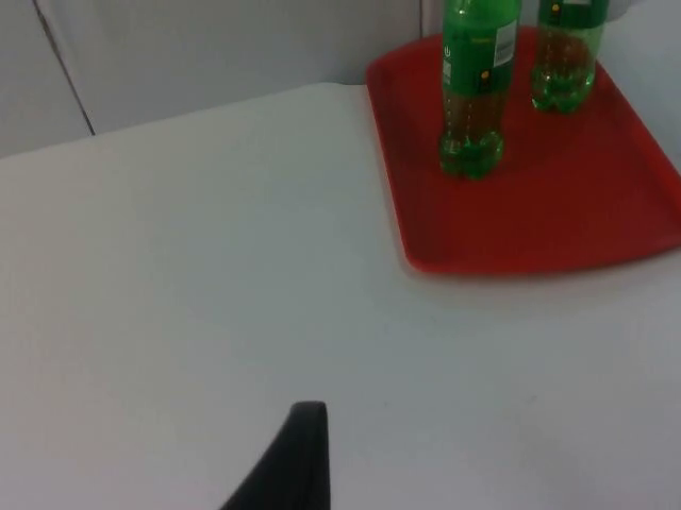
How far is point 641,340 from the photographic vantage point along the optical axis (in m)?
0.49

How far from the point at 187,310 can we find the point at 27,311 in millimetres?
140

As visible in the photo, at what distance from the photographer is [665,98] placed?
0.70 m

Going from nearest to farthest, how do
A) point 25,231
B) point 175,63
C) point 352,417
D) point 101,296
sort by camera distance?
point 352,417, point 101,296, point 25,231, point 175,63

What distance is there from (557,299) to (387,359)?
0.481ft

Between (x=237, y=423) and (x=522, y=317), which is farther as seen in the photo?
(x=522, y=317)

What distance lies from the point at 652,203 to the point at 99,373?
0.49 meters

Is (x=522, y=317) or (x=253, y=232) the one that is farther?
(x=253, y=232)

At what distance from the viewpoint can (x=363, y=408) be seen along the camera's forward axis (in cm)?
47.0

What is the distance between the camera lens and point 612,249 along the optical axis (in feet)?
1.80

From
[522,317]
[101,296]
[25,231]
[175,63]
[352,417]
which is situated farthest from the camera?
[175,63]

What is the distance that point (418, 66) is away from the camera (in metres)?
0.77

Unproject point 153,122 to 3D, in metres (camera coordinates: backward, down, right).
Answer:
(-0.750, -0.165, -0.218)

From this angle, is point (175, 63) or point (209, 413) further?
point (175, 63)

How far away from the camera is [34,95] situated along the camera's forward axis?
26.97 inches

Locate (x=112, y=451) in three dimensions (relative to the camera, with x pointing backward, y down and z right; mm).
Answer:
(-463, 130, -163)

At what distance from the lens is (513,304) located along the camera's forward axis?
524 mm

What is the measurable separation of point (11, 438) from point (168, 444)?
11.8cm

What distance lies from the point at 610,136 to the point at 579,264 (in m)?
0.19

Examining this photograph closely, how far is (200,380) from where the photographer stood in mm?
498

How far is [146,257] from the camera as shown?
59.7 cm

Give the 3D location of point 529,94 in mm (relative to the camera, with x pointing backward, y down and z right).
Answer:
(-721, -190, 203)

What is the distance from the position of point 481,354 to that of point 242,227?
25.5cm
